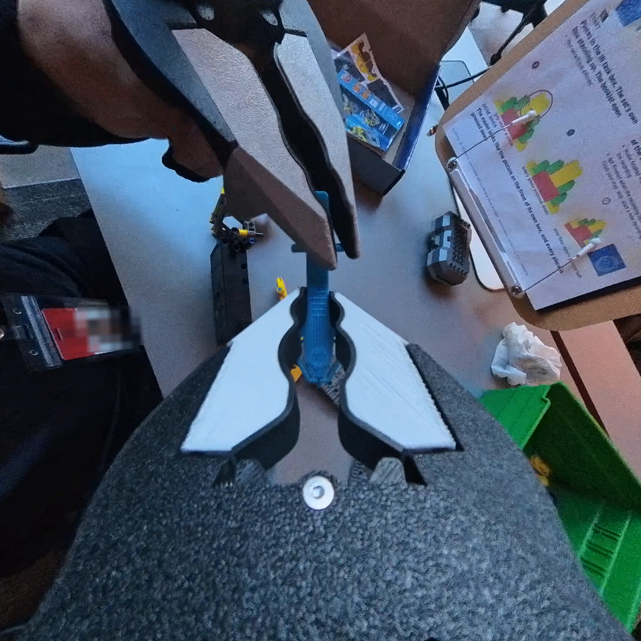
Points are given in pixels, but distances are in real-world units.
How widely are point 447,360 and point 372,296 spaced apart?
14.6 centimetres

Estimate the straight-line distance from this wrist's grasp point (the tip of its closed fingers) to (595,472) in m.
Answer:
0.459

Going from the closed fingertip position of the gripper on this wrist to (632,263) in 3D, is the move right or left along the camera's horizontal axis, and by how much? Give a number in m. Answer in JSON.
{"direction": "right", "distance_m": 0.352}

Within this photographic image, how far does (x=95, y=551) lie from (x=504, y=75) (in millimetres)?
506

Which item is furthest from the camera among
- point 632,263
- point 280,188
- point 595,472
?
point 595,472

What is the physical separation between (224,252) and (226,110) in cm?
16.8

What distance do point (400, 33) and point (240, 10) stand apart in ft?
1.474

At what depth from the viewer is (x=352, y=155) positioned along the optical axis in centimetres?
37.0

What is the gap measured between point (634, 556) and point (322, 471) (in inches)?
14.53

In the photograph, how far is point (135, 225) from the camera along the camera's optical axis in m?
0.303

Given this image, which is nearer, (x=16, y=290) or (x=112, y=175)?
(x=16, y=290)

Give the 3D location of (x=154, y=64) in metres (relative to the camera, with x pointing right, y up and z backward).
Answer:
(-0.055, 0.085, -0.089)

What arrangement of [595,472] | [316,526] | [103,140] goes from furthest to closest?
[595,472] → [103,140] → [316,526]

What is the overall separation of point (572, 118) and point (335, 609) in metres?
0.467

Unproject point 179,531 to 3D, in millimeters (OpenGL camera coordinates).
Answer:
(-24, -36, -46)

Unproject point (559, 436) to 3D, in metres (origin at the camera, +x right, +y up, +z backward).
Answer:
(0.318, -0.155, -0.358)

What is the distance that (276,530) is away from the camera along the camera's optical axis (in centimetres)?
4.6

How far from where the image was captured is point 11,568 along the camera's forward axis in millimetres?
277

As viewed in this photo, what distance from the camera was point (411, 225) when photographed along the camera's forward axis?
16.68 inches

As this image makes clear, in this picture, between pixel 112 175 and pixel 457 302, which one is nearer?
pixel 112 175

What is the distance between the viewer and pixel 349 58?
434 mm

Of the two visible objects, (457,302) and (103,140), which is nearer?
(103,140)

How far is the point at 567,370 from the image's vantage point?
1.522 ft

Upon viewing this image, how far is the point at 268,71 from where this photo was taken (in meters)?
0.118

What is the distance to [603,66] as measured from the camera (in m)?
0.278

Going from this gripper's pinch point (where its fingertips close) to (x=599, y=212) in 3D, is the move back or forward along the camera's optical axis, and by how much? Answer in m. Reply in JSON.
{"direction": "forward", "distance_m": 0.155}

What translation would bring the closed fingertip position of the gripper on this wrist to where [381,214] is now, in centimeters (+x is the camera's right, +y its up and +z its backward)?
(9.3, 14.8, -25.7)
